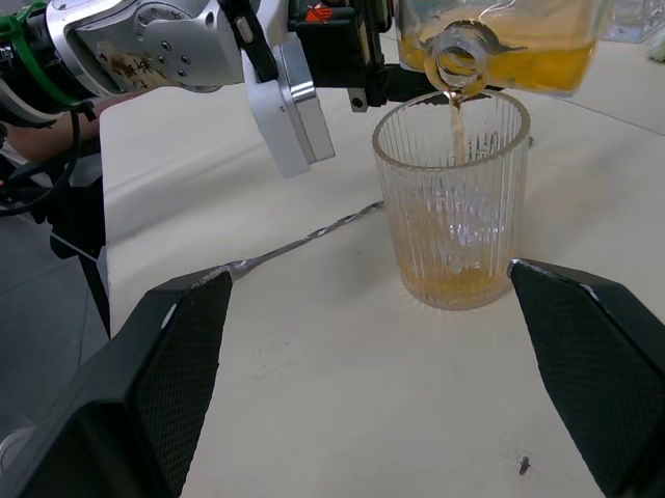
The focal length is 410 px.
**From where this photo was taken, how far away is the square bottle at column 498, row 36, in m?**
Depth: 0.174 m.

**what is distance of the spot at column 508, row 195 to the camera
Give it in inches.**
That's 7.1 in.

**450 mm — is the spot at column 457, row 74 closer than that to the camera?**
Yes

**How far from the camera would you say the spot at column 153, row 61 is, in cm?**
Around 24.3 cm.

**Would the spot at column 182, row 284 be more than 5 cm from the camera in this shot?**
Yes

